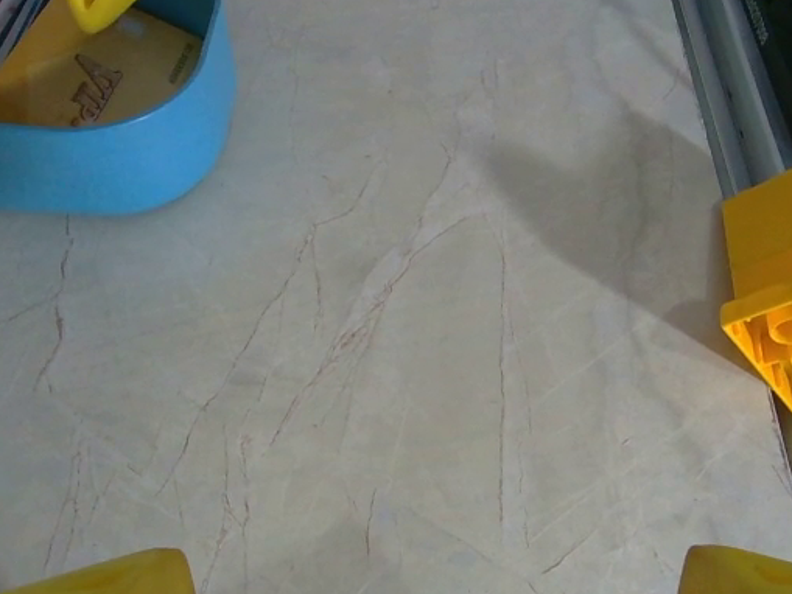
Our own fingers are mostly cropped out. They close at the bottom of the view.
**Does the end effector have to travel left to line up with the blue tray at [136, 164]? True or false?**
true

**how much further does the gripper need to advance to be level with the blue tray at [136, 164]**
The blue tray at [136, 164] is 5.1 in ahead.

